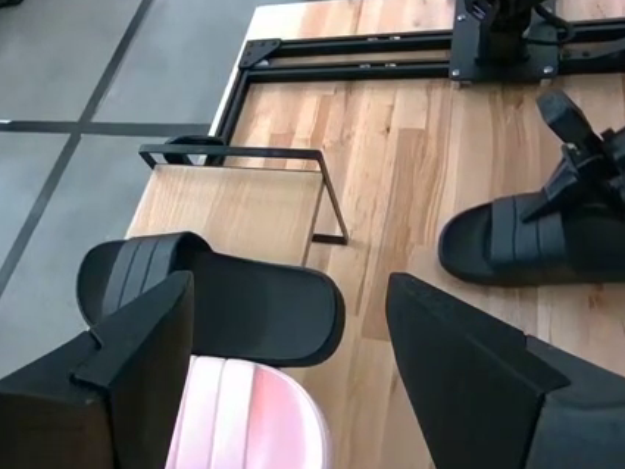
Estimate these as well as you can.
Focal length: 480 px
If you scatter-plot the objects' pixel coordinates on matplotlib's default y-up axes without inverting them, which of the black slide at pixel (x=268, y=305) or the pink slide at pixel (x=250, y=431) is plotted lower?
Options: the pink slide | the black slide
-> the black slide
Taking the top-left corner as the origin, which would have the minimum y pixel coordinate, the black slide at pixel (x=268, y=305) or the pink slide at pixel (x=250, y=431)?
Options: the pink slide | the black slide
-> the black slide
